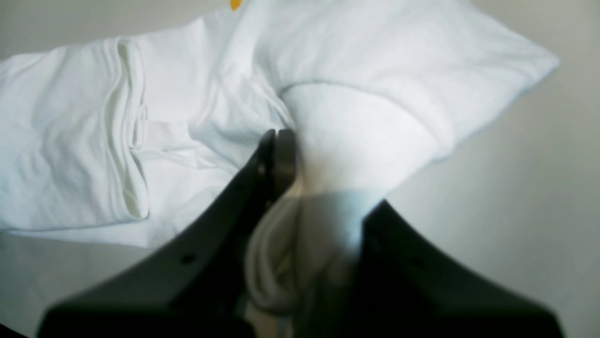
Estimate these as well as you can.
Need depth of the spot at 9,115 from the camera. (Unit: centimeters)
Approx. 22.2cm
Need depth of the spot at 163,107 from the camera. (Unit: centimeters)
Approx. 20.9cm
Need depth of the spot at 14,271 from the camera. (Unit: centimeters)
Approx. 25.5cm
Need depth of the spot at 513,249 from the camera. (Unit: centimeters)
Approx. 21.6cm
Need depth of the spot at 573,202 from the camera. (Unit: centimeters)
Approx. 21.2cm
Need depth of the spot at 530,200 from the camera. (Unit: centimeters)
Approx. 21.4cm
